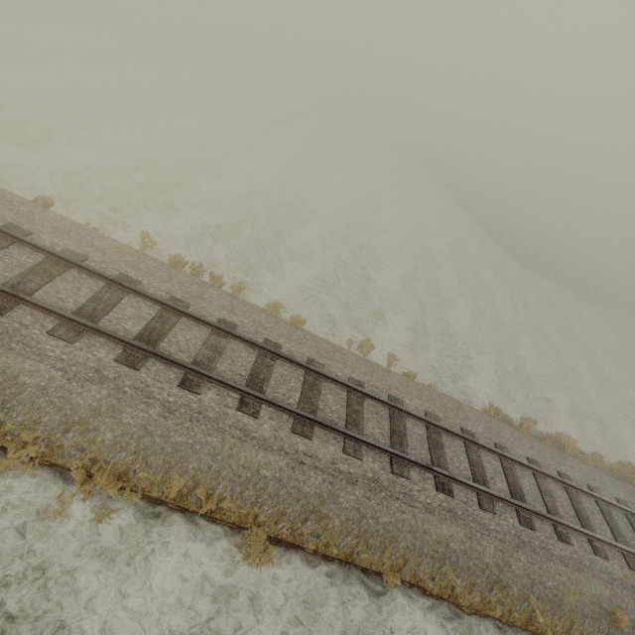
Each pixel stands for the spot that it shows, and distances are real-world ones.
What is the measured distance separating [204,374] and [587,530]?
12.4 meters

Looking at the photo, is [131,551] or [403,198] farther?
[403,198]

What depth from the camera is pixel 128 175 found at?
550 inches

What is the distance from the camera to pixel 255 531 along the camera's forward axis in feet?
21.1

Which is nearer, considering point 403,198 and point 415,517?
point 415,517

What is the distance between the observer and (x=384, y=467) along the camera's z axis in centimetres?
814

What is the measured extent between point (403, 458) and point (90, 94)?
79.0 feet

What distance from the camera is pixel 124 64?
23.1 m

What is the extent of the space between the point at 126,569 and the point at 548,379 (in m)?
20.9

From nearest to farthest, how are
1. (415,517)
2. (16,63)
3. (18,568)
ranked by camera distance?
(18,568) → (415,517) → (16,63)

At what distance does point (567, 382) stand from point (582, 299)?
25.4m

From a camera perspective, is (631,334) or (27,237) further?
(631,334)

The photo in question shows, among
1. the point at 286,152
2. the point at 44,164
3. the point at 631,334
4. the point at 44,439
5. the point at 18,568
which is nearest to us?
the point at 18,568

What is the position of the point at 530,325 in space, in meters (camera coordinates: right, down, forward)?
(15.43, 0.61, 23.02)

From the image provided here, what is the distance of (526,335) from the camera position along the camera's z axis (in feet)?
70.1

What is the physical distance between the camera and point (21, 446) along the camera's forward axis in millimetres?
5652

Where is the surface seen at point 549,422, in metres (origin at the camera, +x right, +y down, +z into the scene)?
(10.98, 4.96, 15.05)

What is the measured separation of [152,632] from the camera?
17.0ft

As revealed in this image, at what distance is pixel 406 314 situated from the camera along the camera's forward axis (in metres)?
16.1

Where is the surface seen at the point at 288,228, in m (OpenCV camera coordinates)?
(-1.55, -4.71, 16.84)

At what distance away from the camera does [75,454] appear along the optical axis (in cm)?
593
